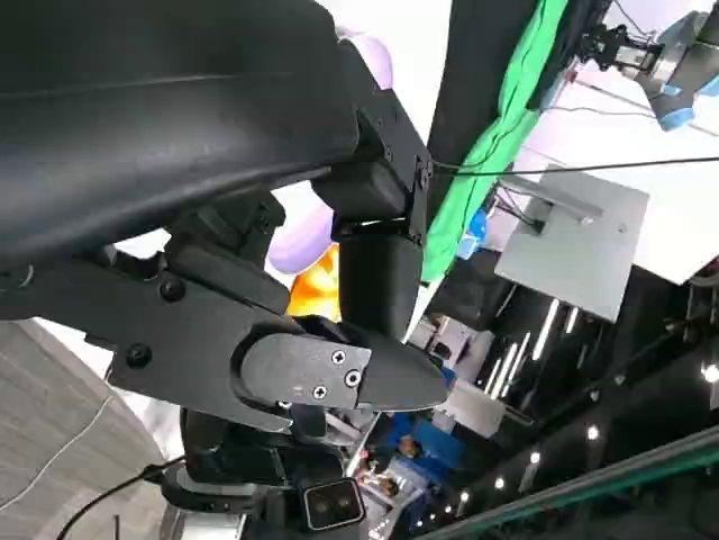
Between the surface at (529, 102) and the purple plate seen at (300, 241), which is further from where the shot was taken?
The surface at (529, 102) is deeper.

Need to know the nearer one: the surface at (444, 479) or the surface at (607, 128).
That would be the surface at (607, 128).

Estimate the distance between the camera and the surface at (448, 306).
About 2.20 m from the camera.

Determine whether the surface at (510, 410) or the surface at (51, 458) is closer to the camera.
The closer one is the surface at (51, 458).

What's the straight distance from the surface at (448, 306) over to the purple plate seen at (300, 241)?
Around 1.87 m.

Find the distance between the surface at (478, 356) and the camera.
5.10 m.

